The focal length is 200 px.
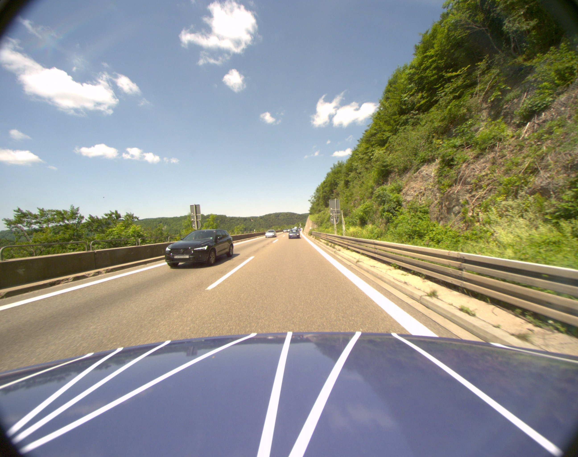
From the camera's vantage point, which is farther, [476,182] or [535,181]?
[476,182]

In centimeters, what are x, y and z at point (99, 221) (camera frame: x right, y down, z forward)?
(-1388, -69, 1480)

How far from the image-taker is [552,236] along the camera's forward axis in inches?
185

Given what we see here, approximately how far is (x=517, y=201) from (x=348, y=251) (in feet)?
23.0

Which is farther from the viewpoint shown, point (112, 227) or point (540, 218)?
point (112, 227)

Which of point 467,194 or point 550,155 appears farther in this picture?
point 467,194

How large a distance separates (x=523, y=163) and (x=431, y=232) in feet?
11.8

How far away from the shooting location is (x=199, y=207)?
17.1 m

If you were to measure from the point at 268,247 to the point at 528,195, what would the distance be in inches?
608

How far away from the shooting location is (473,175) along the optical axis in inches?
336

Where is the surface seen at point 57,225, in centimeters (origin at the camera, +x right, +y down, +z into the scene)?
(-1710, -37, 1494)

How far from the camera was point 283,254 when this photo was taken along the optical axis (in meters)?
12.8

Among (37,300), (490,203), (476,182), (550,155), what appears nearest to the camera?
(37,300)

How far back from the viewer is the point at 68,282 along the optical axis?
21.1 feet

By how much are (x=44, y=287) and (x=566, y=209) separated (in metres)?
14.0

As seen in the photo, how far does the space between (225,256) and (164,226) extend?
16.8 m

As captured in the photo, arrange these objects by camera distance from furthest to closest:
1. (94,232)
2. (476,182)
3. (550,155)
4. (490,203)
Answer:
(94,232) > (476,182) > (490,203) > (550,155)

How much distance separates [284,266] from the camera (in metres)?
8.80

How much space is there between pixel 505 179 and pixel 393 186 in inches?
294

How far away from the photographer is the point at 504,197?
6896 millimetres

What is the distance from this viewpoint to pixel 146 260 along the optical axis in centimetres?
1074

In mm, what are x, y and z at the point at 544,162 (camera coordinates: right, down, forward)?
(7563, -2039, 6033)

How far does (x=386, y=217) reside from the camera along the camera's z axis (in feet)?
40.2
